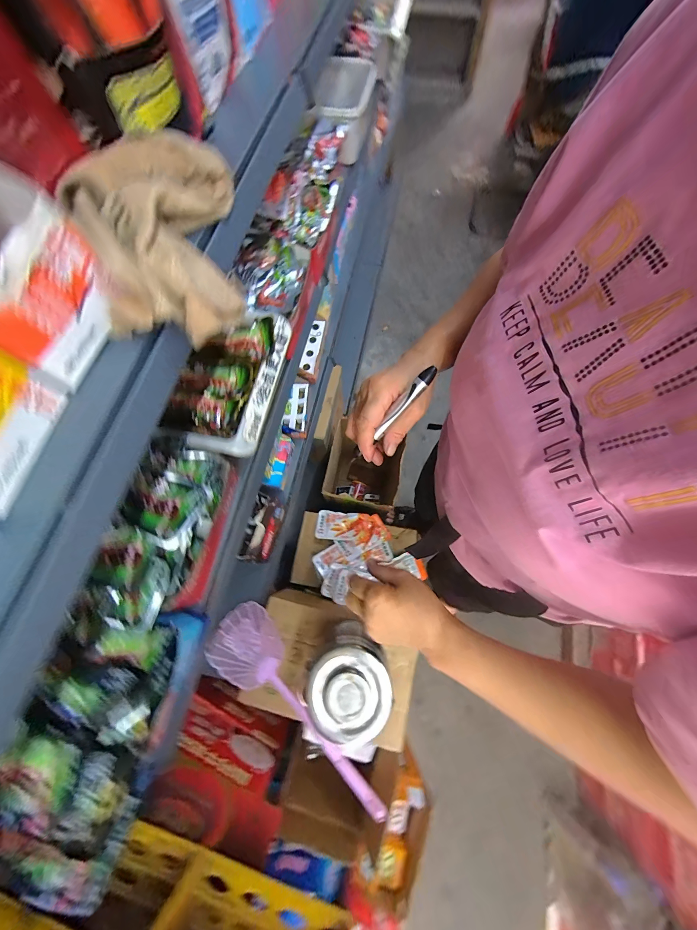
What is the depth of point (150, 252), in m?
0.235
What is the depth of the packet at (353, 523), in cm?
88.6
